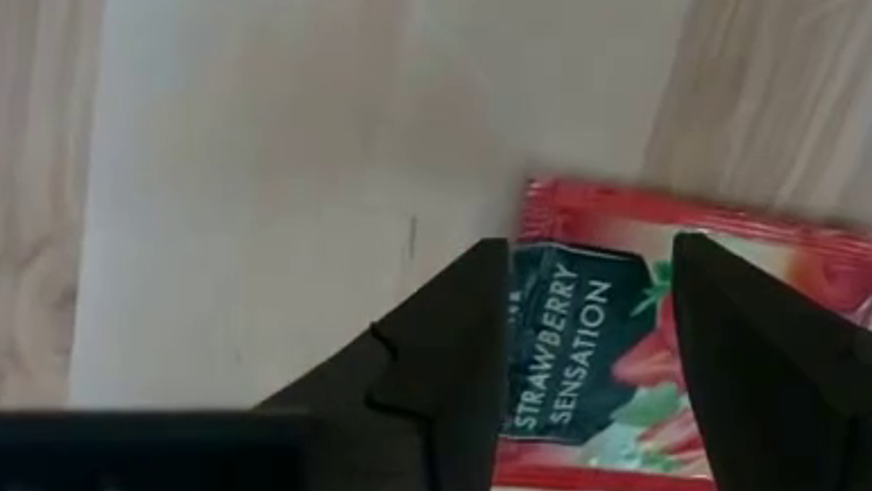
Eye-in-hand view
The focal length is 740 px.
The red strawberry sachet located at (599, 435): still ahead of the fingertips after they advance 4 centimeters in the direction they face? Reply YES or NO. NO
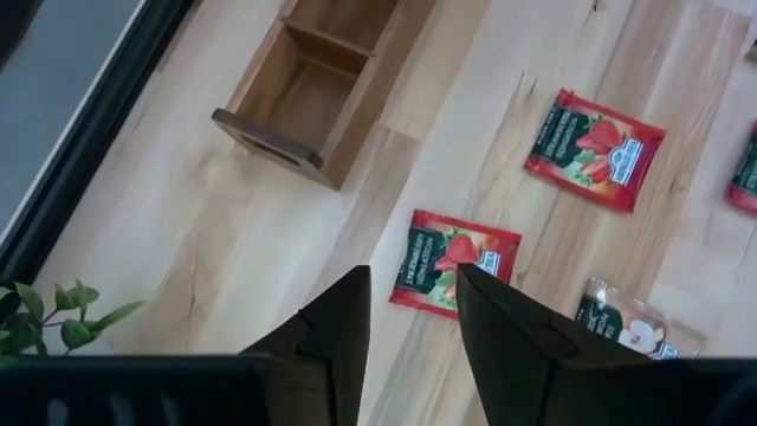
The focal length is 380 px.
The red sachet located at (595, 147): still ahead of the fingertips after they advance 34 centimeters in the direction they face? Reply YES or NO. NO
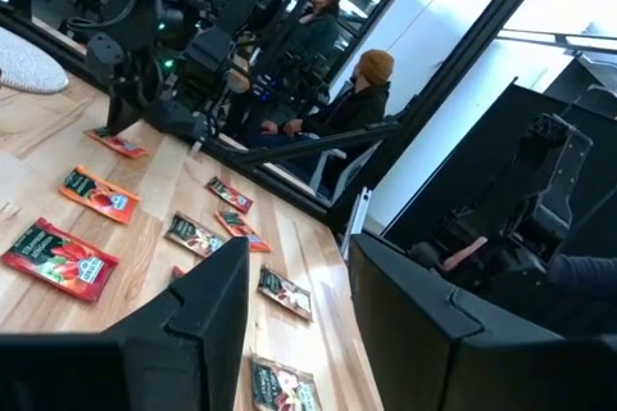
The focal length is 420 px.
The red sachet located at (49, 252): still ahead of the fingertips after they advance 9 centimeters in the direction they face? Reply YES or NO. YES
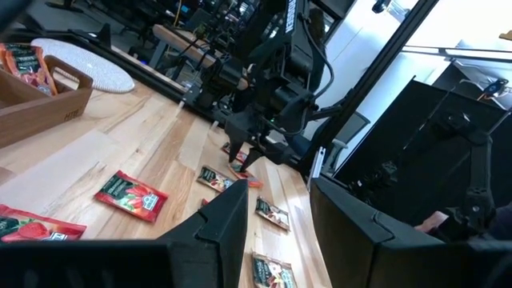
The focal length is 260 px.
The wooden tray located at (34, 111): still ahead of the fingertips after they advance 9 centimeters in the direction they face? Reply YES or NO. YES
